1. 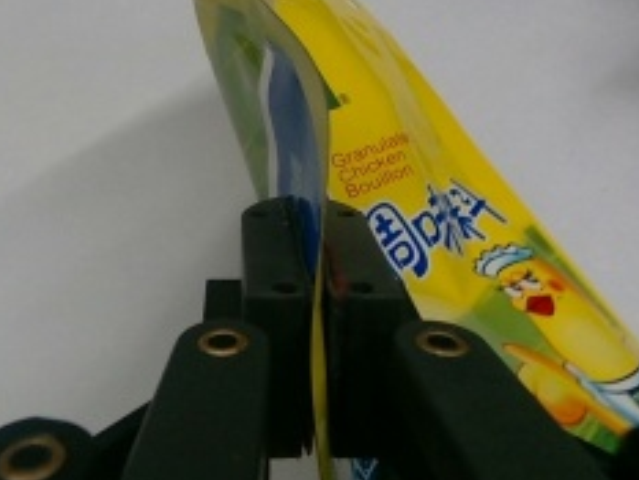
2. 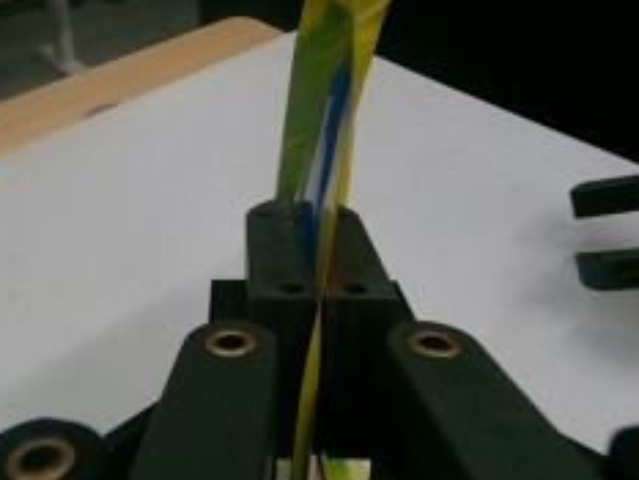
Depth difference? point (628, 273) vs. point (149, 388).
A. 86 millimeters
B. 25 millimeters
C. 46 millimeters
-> C.
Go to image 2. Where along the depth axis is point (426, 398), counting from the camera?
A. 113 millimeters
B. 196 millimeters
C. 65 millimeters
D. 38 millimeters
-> C.
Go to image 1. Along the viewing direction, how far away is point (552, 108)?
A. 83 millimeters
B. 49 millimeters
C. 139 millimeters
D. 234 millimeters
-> D.
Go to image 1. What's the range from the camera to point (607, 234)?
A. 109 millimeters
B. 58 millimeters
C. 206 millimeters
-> C.
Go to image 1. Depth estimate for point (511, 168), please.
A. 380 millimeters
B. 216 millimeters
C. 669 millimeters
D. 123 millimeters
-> B.
